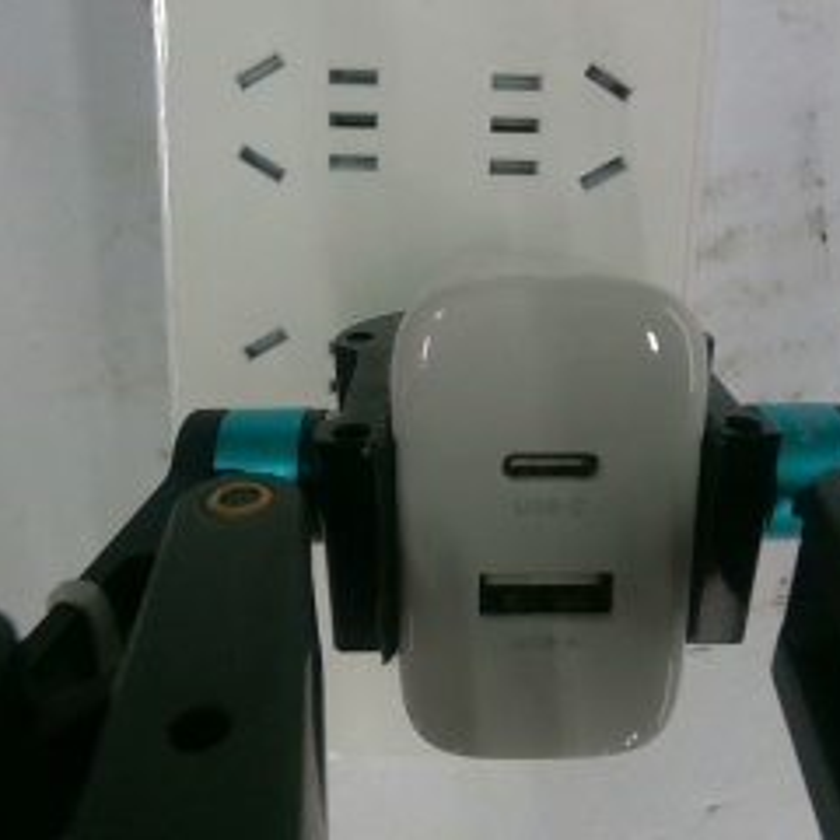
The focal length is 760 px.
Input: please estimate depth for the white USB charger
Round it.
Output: 8 cm.
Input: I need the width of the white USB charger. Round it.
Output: 3 cm.
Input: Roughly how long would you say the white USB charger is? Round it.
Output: 6 cm.
